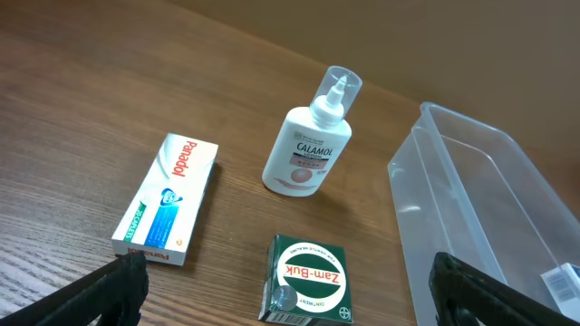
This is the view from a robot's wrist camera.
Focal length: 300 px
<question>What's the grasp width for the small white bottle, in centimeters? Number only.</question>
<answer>6.0</answer>
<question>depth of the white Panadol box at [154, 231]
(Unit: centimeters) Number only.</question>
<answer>21.3</answer>
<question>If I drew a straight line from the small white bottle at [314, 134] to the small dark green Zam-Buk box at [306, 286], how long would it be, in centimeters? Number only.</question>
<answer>12.1</answer>
